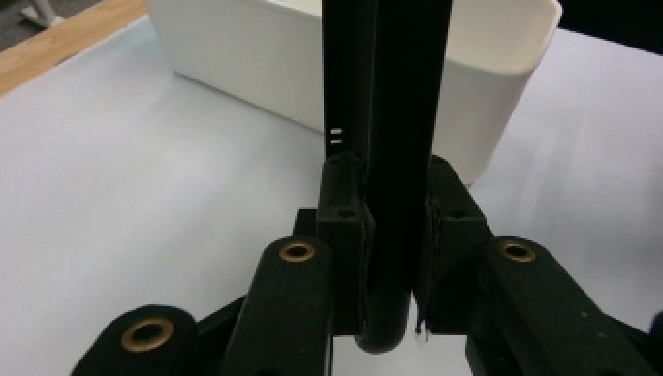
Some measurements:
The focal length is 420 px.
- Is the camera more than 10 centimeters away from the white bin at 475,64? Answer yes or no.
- yes
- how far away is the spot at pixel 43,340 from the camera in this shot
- 21.3 centimeters
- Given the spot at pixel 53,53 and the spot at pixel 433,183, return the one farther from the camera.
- the spot at pixel 53,53
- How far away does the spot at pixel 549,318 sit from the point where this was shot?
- 5.7 centimeters
